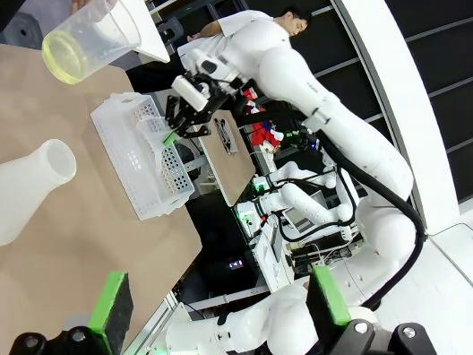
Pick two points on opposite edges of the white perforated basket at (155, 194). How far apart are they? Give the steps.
Physical size ≈ 29.2 cm
Edge pixels: (117, 94), (171, 212)
Size in pixels = √((171 - 117)² + (212 - 94)²) = 130 px
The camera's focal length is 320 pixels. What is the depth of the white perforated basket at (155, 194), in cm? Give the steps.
Depth = focal length × physical size / size in pixels = 320 × 29.2 / 130 = 71.9 cm
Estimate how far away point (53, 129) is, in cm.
53.6
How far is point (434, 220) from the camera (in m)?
4.519
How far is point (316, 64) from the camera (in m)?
4.373
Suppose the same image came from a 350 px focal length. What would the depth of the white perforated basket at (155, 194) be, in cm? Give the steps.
Depth = focal length × physical size / size in pixels = 350 × 29.2 / 130 = 78.6 cm
